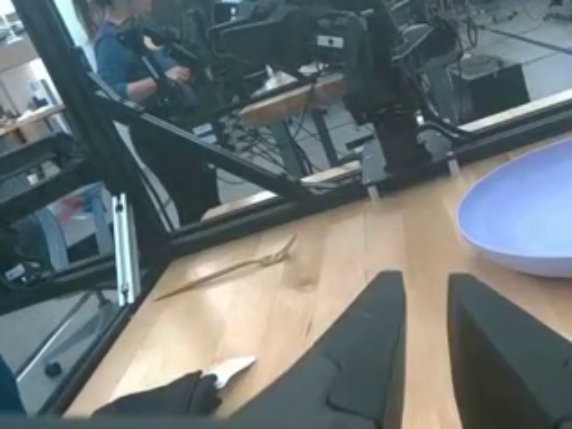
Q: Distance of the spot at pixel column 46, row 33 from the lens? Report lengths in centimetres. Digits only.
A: 74.0
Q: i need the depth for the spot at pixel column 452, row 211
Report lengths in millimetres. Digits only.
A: 622
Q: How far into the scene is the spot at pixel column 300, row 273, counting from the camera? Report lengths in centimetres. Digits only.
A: 63.0
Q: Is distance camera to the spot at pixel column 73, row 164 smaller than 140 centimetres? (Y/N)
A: Y.
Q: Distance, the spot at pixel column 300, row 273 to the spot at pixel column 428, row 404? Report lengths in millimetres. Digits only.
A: 286
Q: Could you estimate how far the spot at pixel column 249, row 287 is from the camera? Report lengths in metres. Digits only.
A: 0.649
